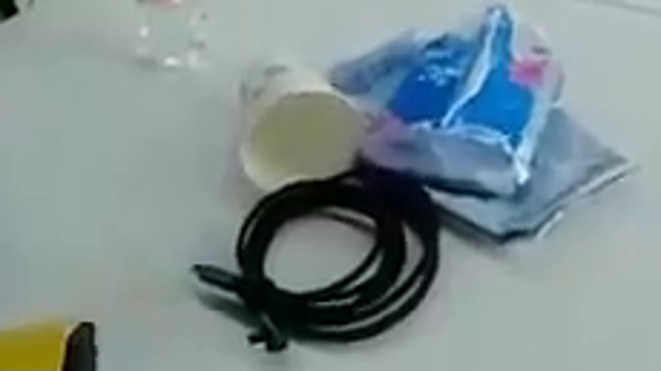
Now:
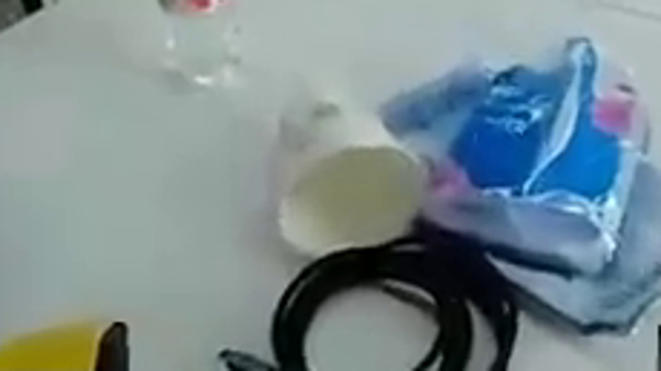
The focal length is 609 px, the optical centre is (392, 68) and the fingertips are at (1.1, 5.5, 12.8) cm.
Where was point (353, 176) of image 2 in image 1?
[301, 121]
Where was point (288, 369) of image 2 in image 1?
[250, 277]
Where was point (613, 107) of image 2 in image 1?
[529, 66]
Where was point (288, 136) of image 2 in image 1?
[247, 96]
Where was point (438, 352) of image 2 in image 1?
[375, 259]
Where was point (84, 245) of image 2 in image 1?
[69, 205]
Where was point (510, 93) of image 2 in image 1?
[439, 55]
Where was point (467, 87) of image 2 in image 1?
[403, 55]
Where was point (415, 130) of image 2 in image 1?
[359, 93]
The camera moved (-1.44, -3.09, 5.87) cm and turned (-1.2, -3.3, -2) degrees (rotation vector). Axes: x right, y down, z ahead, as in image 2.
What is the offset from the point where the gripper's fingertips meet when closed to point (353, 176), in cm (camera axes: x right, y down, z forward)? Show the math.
Same point in image 1: (301, 121)
Lens distortion: small
Corrected for the turn = (301, 121) rotated by (1.2, 3.3, 2) degrees = (335, 105)
Disparity in y = 105 − 176 = -71 px
Pixels from centre = 105 − 68 = 37 px
Depth = (focal length × move down − pixels from centre × move ahead) / disparity = (609 × (-3.09) − 37 × 5.87) / (-71) = (-1881.81 − 217.19) / (-71) = -2099 / (-71) = 29.6 cm
Right of the camera ≈ -1.9 cm
Down from the camera ≈ 5.4 cm
From the fingertips = (right, down, depth) − fingertips = (-1.9, 5.4, 29.6) − (1.1, 5.5, 12.8) = (-3.0, -0.1, 16.8) cm
Would the fingertips close on that exact spot? no
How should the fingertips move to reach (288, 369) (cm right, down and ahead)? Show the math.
Same point in image 1: (250, 277)
Lens distortion: too large to triangulate
Depth by eye ≈ 23.2 cm
Right of the camera ≈ -4.4 cm
Down from the camera ≈ 12.7 cm
From the fingertips = (right, down, depth) − fingertips = (-4.4, 12.7, 23.2) − (1.1, 5.5, 12.8) = (-5.5, 7.2, 10.4) cm
Would the fingertips close on that exact spot? no
